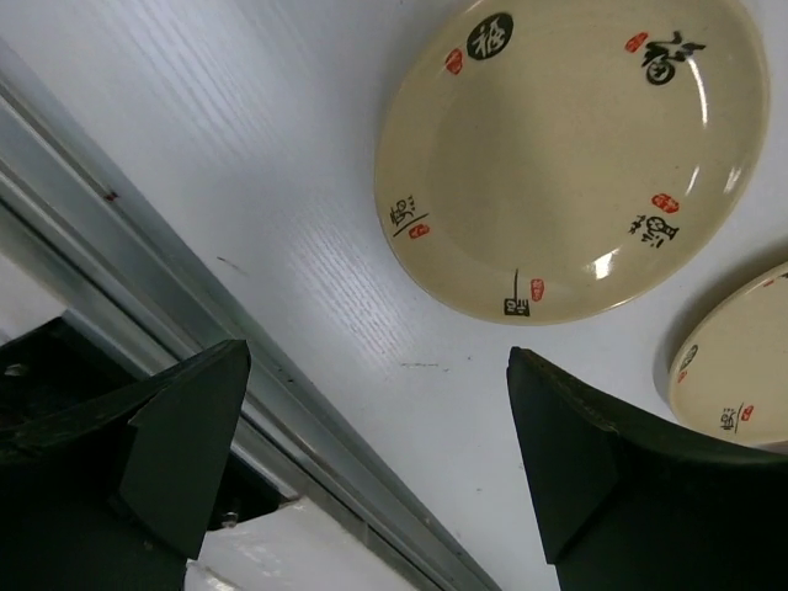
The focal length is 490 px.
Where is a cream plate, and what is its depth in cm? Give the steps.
Position in the image: (570, 142)
Endpoints: (377, 161), (755, 161)
Size in the image = 755 - 377 = 378 px
Physical size ≈ 15.3 cm
Depth = focal length · physical size / size in the image = 490 · 15.3 / 378 = 19.8 cm
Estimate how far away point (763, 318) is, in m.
0.256
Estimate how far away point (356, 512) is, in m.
0.386
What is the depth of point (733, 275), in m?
0.242
